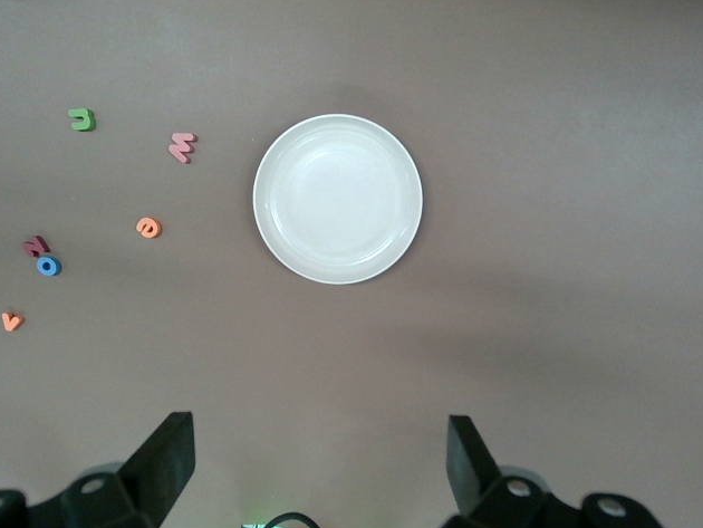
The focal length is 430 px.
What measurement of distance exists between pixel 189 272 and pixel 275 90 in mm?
251

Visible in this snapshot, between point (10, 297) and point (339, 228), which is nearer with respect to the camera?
point (339, 228)

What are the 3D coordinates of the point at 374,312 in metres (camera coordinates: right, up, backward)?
(0.029, -0.063, -0.562)

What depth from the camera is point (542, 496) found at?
0.332 ft

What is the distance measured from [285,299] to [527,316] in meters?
0.32

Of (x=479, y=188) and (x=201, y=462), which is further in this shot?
(x=201, y=462)

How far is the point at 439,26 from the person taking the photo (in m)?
0.48

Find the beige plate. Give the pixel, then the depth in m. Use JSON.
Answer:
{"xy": [336, 199], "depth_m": 0.522}

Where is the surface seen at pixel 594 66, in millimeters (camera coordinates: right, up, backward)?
(273, 223, -483)

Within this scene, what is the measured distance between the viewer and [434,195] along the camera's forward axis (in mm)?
523

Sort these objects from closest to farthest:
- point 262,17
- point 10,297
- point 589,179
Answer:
point 262,17 → point 589,179 → point 10,297

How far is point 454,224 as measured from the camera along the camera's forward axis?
1.744 feet

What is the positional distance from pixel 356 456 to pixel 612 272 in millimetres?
423

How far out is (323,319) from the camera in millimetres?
567

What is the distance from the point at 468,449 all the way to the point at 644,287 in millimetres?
540

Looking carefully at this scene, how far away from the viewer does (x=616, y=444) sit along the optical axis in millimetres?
595

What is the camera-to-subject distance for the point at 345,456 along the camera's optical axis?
61.6cm

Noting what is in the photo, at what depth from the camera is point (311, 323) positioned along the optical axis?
56.9 centimetres
